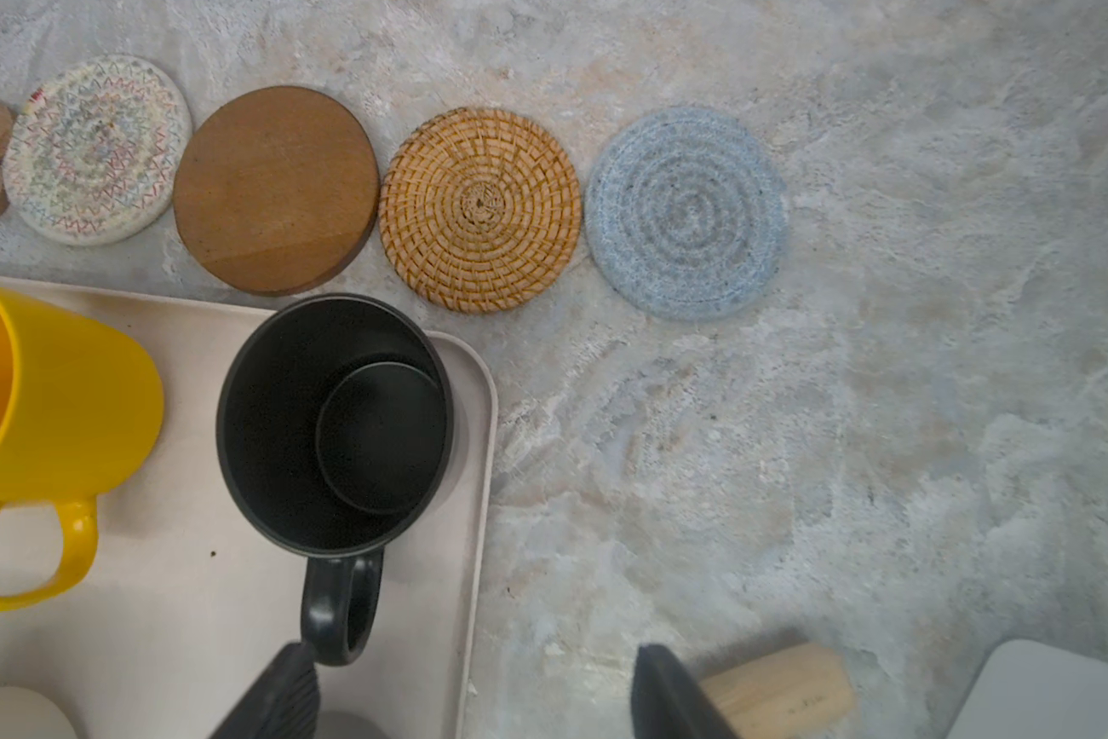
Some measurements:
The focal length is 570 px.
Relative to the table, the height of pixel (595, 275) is 0 centimeters.
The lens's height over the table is 29 centimeters.
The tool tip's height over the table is 18 centimeters.
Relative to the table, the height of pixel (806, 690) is 3 centimeters.
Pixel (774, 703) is 3 centimeters above the table.
